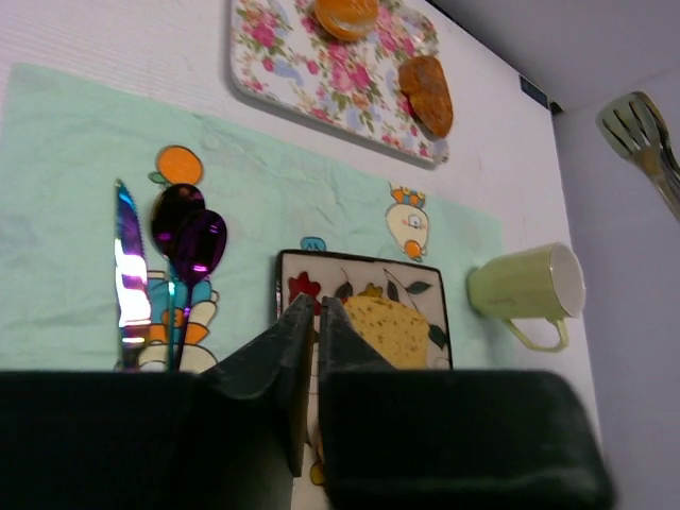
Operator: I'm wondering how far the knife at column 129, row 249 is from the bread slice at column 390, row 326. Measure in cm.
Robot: Estimated: 22.5 centimeters.
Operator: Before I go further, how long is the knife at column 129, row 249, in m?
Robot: around 0.118 meters
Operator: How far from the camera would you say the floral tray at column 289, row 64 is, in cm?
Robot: Depth: 40.3 centimeters.
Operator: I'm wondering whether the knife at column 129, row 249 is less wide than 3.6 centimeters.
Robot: yes
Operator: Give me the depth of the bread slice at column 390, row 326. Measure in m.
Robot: Looks like 0.380 meters.
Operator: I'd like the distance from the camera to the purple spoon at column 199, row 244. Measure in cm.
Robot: 29.3 centimeters, roughly.
